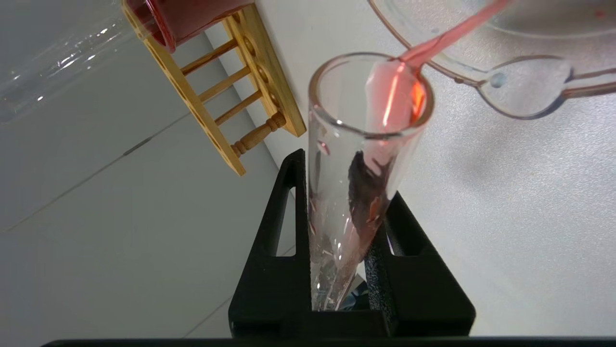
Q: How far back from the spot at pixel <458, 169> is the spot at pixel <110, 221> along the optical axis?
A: Close to 328mm.
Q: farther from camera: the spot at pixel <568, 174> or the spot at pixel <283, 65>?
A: The spot at pixel <283, 65> is more distant.
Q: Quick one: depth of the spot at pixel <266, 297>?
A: About 69mm from the camera.
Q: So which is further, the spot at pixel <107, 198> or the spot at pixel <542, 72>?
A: Farther: the spot at pixel <107, 198>
